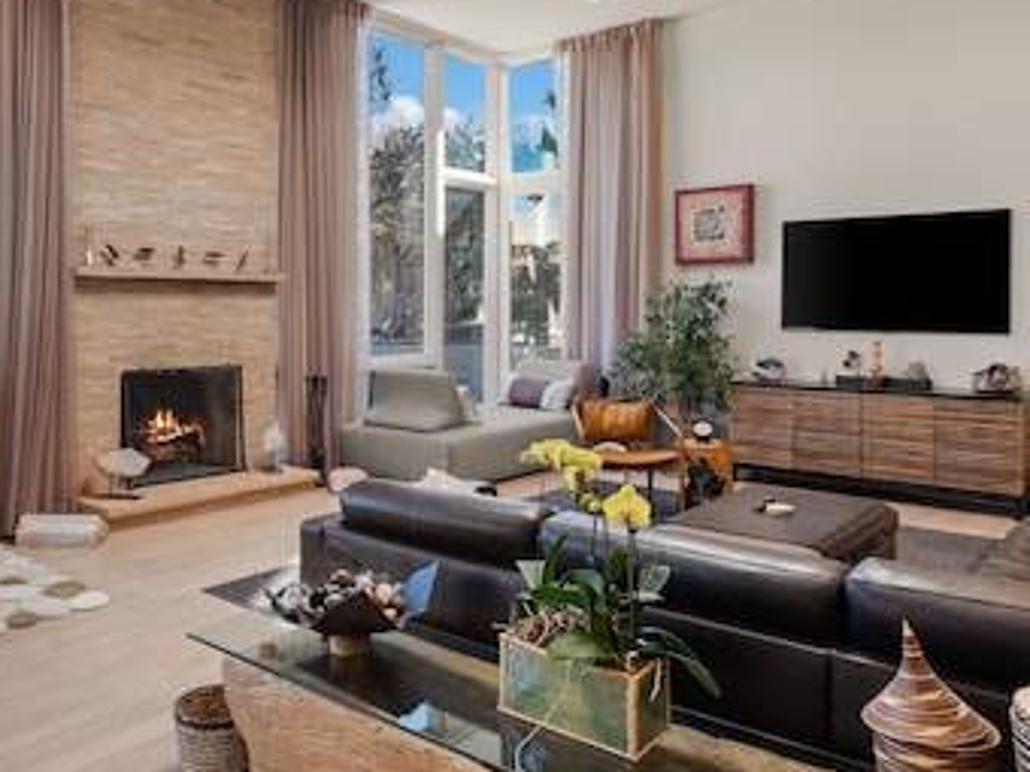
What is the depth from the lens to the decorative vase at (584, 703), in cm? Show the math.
Opposite edges: (497, 684), (671, 714)
True size across the view ≈ 31.5 cm
Size in pixels = sqrt((671 - 497)^2 + (714 - 684)^2) = 177 px
Focal length ≈ 890 px
Distance = focal length * true size / size in pixels = 890 * 31.5 / 177 = 158.4 cm
